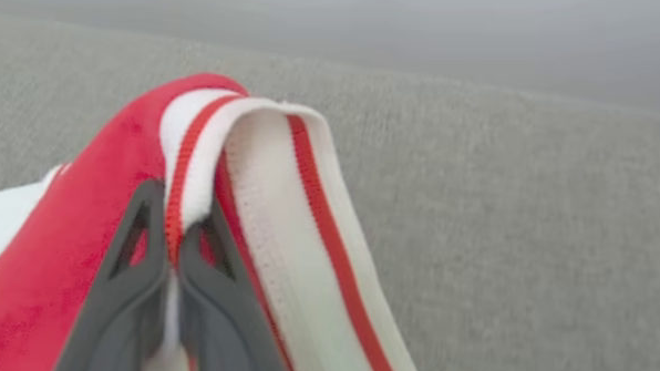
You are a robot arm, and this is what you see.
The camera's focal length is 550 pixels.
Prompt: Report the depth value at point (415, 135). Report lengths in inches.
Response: 9.5 in

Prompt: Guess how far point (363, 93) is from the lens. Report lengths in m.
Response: 0.251 m

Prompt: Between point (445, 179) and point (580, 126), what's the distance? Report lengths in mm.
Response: 63 mm

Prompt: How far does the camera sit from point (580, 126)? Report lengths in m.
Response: 0.250 m

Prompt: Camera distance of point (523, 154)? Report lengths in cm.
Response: 24.1 cm

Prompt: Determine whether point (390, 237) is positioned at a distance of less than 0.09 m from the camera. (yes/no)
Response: no

